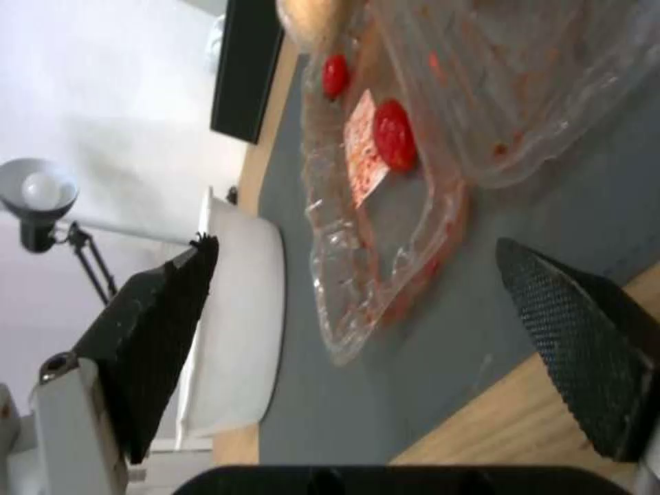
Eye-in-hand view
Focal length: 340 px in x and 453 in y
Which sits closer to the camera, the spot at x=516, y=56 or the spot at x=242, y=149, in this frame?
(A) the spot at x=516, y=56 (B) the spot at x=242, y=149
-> A
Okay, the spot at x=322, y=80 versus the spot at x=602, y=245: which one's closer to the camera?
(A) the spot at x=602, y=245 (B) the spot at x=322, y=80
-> A
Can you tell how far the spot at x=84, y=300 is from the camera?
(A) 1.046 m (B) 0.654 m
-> A
